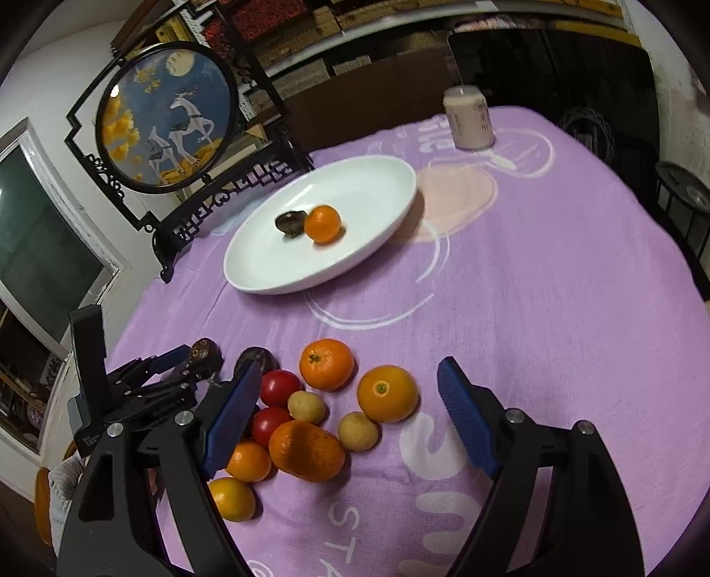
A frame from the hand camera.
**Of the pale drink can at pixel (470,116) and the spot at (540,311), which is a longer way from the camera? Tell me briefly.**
The pale drink can at pixel (470,116) is the farther one.

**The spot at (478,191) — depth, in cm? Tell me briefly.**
Close to 26.4 cm.

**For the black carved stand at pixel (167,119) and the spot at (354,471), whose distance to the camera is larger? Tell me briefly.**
The farther one is the black carved stand at pixel (167,119).

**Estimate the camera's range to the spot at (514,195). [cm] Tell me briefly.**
Around 23.6 cm.

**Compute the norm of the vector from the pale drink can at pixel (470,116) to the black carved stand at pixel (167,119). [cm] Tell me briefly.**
My estimate is 50.7 cm.

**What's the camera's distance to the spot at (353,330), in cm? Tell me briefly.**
Maybe 21.8 cm.

